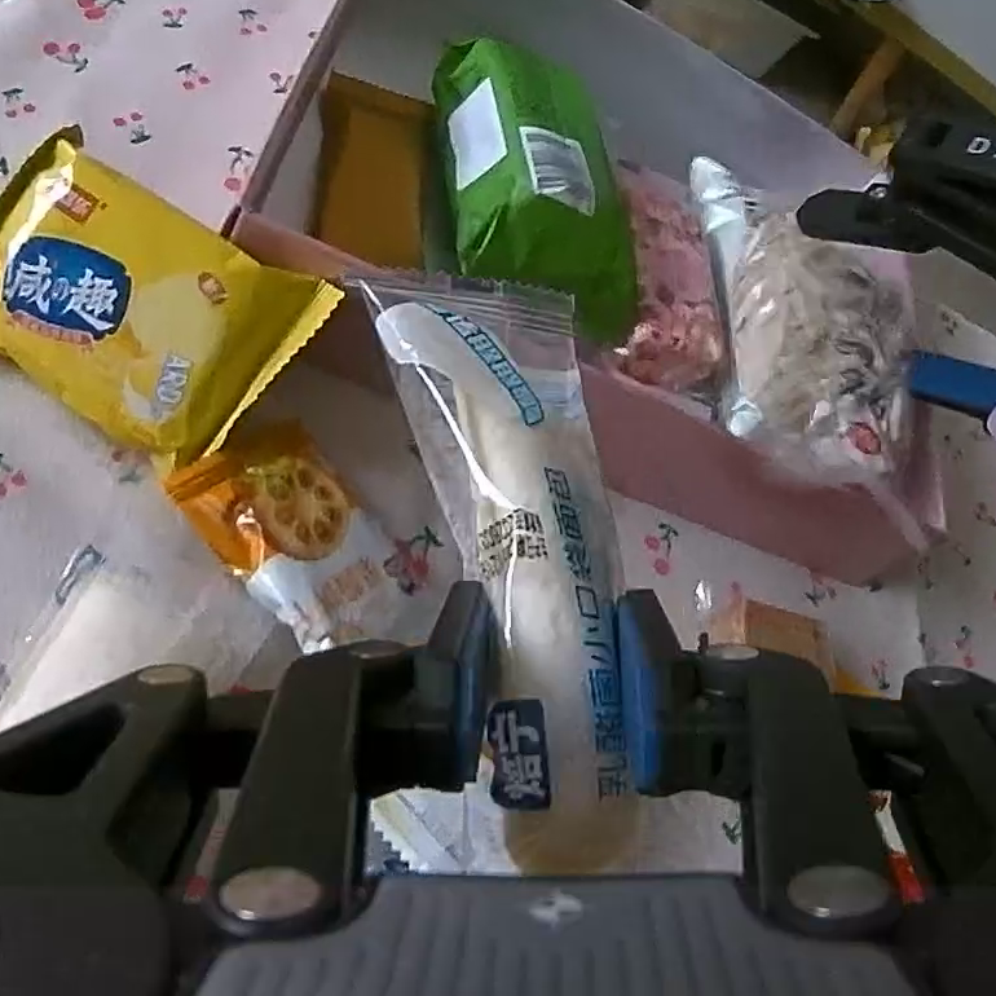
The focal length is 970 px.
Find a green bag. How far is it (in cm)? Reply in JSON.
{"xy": [528, 166], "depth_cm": 28.1}
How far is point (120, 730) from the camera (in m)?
0.079
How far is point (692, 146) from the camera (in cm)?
41.5
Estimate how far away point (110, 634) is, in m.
0.184
